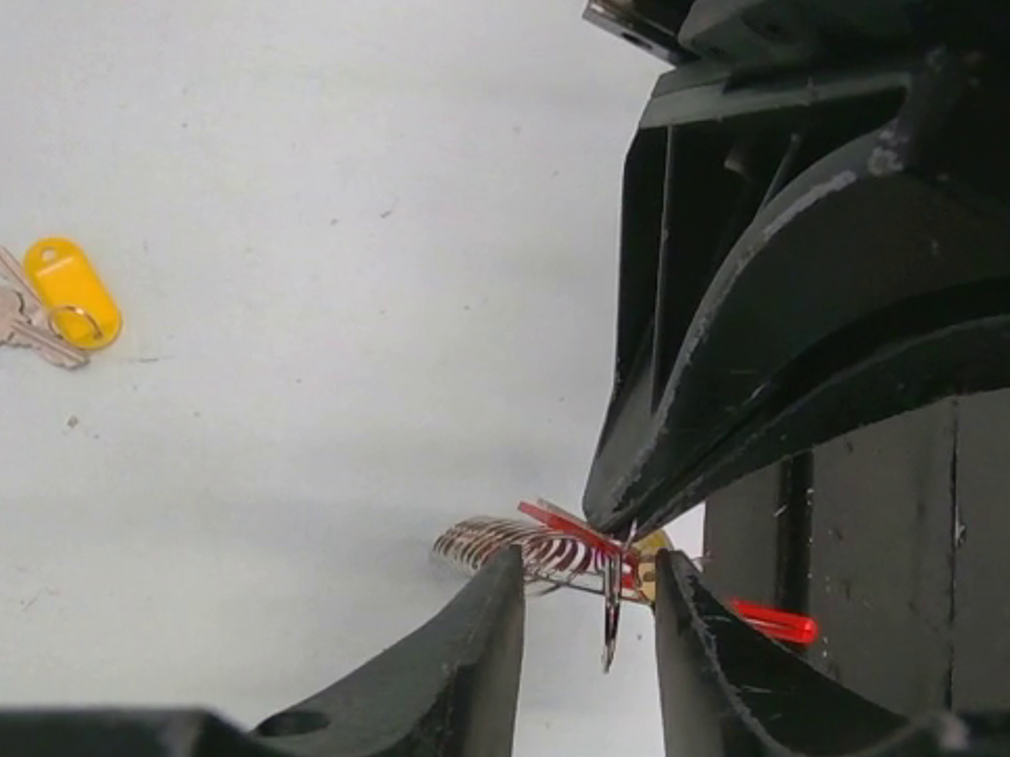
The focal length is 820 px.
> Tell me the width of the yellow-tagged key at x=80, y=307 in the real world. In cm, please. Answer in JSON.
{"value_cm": 2.2}
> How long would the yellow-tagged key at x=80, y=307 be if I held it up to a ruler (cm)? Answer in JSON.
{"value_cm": 4.8}
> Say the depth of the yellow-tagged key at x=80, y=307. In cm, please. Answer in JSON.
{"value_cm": 30.9}
